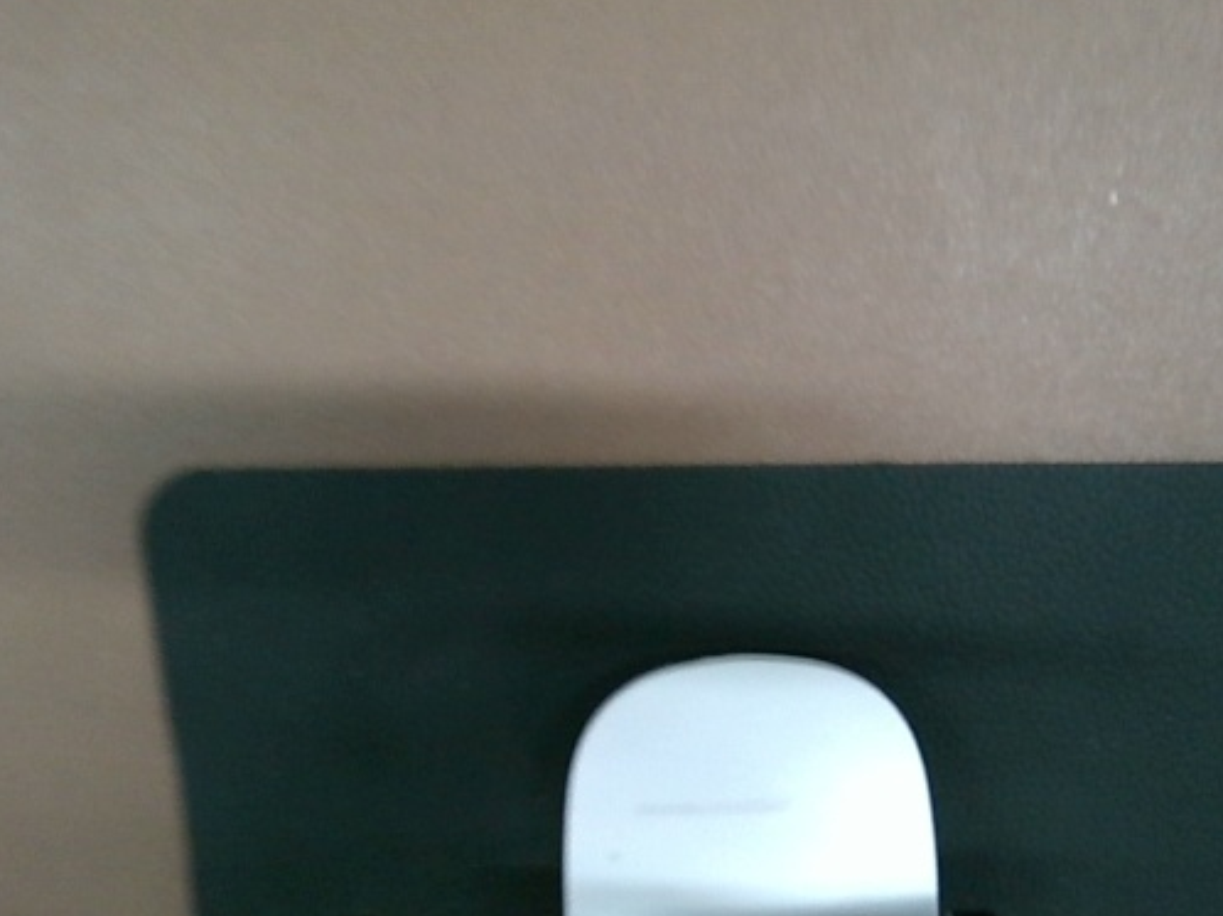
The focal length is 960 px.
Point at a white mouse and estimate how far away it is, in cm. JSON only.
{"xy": [752, 895], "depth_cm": 14.9}
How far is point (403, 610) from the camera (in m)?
0.15
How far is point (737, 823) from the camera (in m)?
0.15
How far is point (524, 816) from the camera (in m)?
0.16
